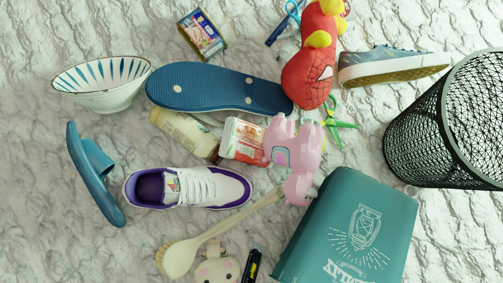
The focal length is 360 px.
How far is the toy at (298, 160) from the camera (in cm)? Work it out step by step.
Edge pixels: (309, 119), (298, 205)
Physical size across the view: about 15.7 cm
Size in pixels = sqrt((309 - 298)^2 + (205 - 119)^2) = 87 px
Distance from the camera = focal length * physical size / size in pixels = 360 * 15.7 / 87 = 65.0 cm
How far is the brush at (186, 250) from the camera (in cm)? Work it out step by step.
Edge pixels: (161, 272), (277, 185)
Physical size across the view: about 26.8 cm
Size in pixels = sqrt((277 - 161)^2 + (272 - 185)^2) = 145 px
Distance from the camera = focal length * physical size / size in pixels = 360 * 26.8 / 145 = 66.5 cm
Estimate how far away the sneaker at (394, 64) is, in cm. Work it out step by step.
Edge pixels: (338, 69), (449, 56)
Physical size across the view: about 23.2 cm
Size in pixels = sqrt((449 - 338)^2 + (69 - 56)^2) = 112 px
Distance from the camera = focal length * physical size / size in pixels = 360 * 23.2 / 112 = 74.6 cm
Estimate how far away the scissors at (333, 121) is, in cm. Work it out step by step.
Edge pixels: (329, 94), (357, 128)
Physical size across the view: about 9.3 cm
Size in pixels = sqrt((357 - 329)^2 + (128 - 94)^2) = 44 px
Distance from the camera = focal length * physical size / size in pixels = 360 * 9.3 / 44 = 76.1 cm
